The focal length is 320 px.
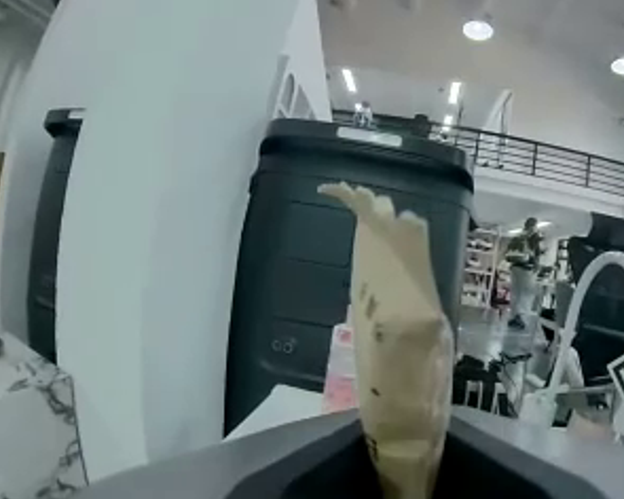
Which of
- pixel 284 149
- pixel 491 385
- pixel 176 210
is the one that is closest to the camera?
pixel 176 210

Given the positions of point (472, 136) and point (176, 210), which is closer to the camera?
point (176, 210)

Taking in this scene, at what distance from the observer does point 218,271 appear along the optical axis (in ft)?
1.996

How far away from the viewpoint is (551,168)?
4.977m

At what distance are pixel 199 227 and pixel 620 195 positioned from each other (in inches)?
293.21

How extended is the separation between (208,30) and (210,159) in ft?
0.667

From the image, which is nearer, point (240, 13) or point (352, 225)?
point (240, 13)

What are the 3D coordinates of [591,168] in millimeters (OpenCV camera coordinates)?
(5437, -1720, 4683)

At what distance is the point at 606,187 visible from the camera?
179.71 inches

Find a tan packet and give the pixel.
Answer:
[402, 318]

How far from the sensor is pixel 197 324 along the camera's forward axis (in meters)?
0.561

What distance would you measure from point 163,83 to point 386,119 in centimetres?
644.2

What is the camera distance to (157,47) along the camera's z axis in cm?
38.6

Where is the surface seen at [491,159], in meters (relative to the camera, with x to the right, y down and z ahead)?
(3.448, -1.828, 5.465)

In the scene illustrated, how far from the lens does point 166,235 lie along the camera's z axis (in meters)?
0.467

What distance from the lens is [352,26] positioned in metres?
5.595

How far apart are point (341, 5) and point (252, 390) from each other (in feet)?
22.961

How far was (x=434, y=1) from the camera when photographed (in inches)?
183.03
